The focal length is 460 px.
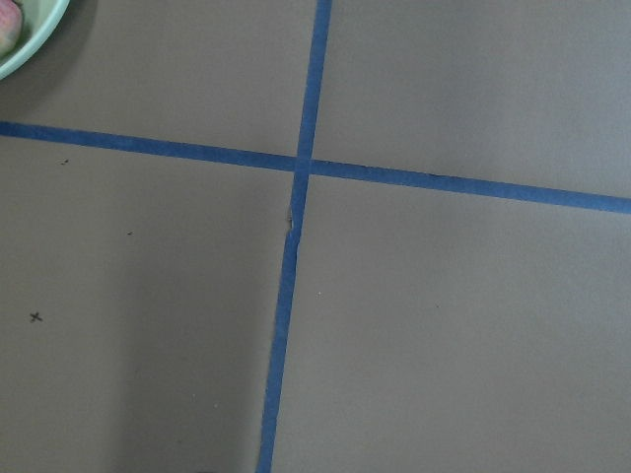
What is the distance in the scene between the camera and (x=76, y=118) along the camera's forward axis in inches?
12.10

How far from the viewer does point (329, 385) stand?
1.005 ft

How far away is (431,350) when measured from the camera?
306 millimetres

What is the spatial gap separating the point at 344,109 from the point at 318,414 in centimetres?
20.6

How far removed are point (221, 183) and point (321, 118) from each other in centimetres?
8.1

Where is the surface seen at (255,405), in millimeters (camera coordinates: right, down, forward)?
(-41, 115, 307)

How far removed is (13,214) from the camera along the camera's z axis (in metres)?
0.308

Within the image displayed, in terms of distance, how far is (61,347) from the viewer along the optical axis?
307 mm

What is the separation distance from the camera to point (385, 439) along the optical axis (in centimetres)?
30.6

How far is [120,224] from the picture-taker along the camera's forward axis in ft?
1.008

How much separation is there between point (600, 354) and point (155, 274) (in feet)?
0.999

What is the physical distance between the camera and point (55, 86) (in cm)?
30.7

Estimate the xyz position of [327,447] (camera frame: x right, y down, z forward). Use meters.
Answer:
(0.007, 0.143, 0.306)

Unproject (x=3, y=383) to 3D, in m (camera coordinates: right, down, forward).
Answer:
(-0.213, 0.101, 0.308)

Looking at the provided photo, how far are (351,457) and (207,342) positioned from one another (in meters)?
0.124

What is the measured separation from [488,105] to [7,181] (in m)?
0.329

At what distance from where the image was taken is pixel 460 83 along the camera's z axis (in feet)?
1.004

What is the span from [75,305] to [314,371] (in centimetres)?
16.7
